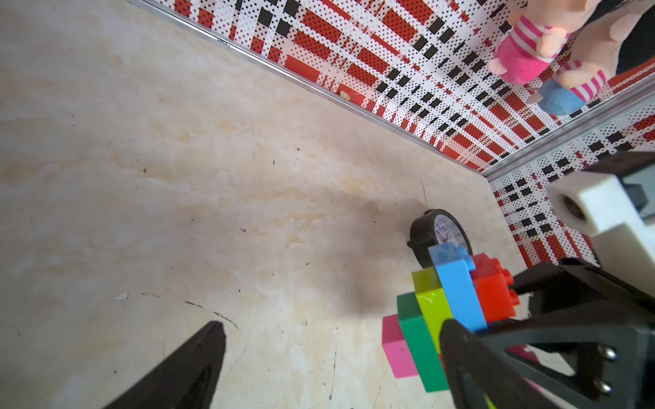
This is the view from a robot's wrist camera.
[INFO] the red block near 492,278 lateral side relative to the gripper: right
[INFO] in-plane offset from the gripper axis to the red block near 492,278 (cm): 10.8 to the right and 2.4 down
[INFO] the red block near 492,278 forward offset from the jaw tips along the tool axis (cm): 5.3
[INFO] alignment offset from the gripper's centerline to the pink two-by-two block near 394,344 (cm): 5.1 to the right and 9.0 down
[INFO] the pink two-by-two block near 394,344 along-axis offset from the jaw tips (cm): 5.4
